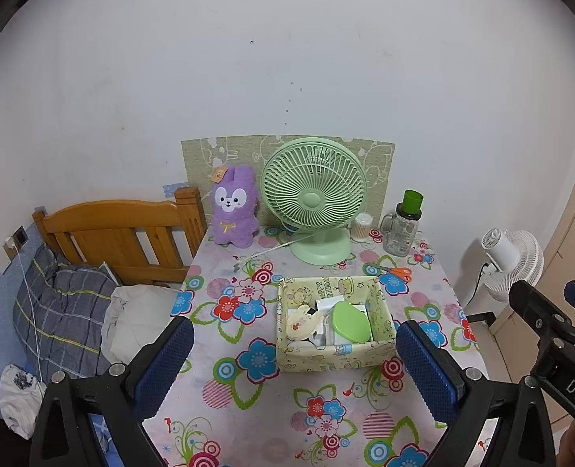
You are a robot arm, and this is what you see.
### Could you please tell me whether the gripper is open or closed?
The gripper is open.

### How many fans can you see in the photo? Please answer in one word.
Two

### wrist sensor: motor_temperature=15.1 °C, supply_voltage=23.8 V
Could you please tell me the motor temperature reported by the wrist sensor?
The motor temperature is 15.1 °C.

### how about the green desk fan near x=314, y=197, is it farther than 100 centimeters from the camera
No.

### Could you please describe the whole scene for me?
A table with a colourful floral cover stands against a plain pale wall, holding a pale yellow printed box with a green rounded item inside, a purple plush toy and a clear container with a green lid. To the left there is a wooden frame with a white pillow and dark plaid fabric. Black gripper parts are visible at the lower left and right.

